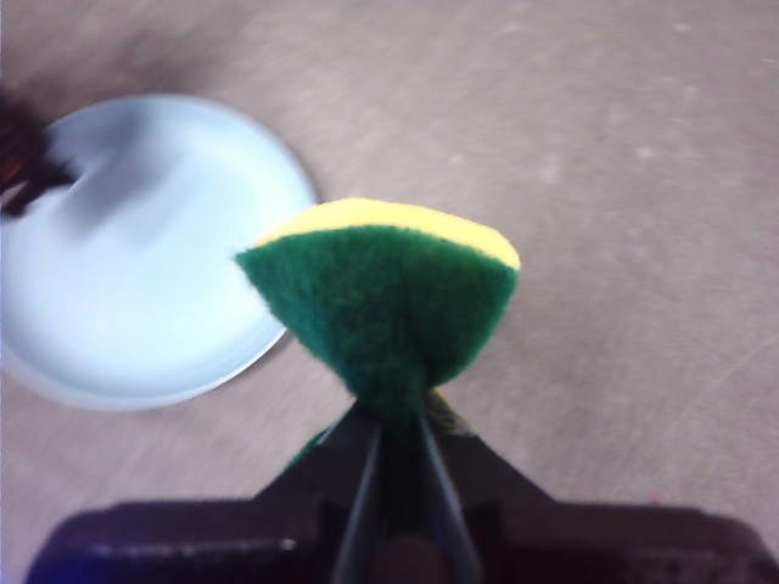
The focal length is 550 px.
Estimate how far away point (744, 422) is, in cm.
38.4
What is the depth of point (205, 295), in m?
0.343
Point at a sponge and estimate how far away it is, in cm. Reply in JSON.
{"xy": [390, 305], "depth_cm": 9.8}
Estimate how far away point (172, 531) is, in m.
0.055
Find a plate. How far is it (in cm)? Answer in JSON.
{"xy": [134, 293], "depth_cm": 33.6}
